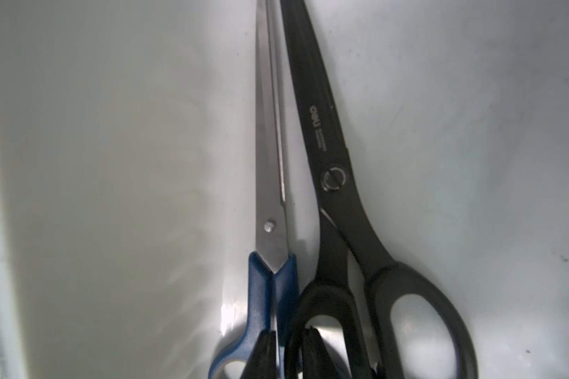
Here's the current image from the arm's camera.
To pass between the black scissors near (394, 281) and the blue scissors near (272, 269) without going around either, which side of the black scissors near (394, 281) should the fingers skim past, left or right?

left

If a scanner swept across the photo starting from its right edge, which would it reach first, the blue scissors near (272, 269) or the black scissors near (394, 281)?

the black scissors

